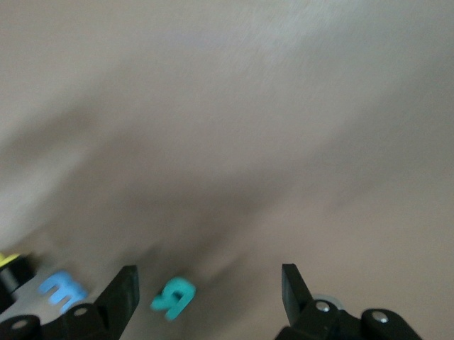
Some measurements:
jaw tips to the blue letter at (63, 290) forward along the gripper's pointing direction	70 mm
TCP lateral offset to the blue letter at (63, 290)	133 mm left
Camera frame vertical offset sign from the gripper's centerline for the blue letter at (63, 290)	Down
